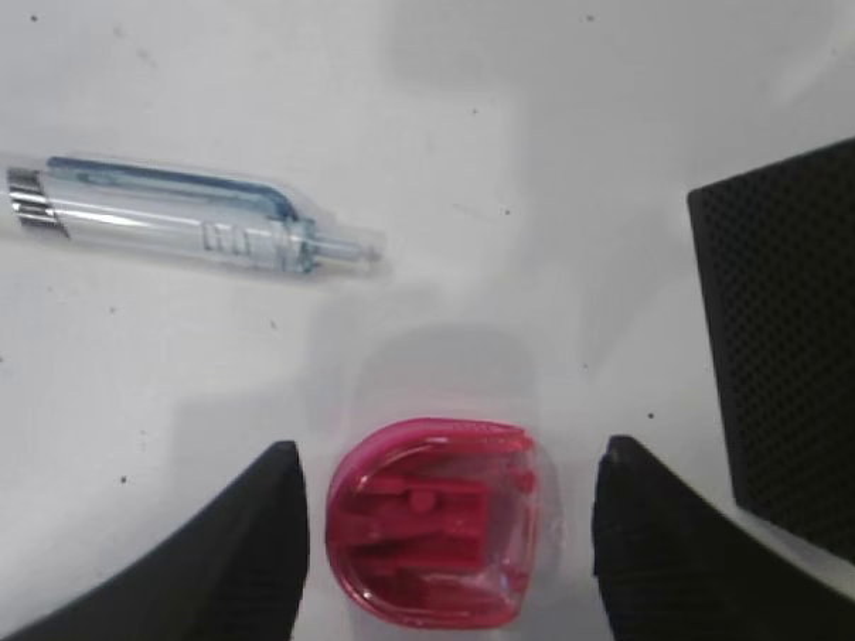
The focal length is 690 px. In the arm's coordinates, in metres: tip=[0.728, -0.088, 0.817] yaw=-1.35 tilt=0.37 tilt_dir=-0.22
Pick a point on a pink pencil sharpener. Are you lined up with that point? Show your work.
Pink pencil sharpener: at (432, 521)
Where the gripper would land: (440, 444)
Offset right in the picture ~ -0.001 m
Offset up in the picture ~ -0.014 m
Picture right, in the arm's axes = (cos(yaw), sin(yaw)) = (cos(-1.35), sin(-1.35)) = (0.219, -0.976)
Picture up, in the arm's axes = (-sin(yaw), cos(yaw)) = (0.976, 0.219)
Move = offset right * picture right + offset up * picture up = -0.001 * (0.219, -0.976) + (-0.014) * (0.976, 0.219) = (-0.014, -0.002) m
Target = tip + move = (0.728, -0.088) + (-0.014, -0.002) = (0.714, -0.090) m
Length of the move = sqrt((-0.014)**2 + (-0.002)**2) = 0.014 m
Lined up (within 0.02 m)? 0.014 < 0.02, so yes
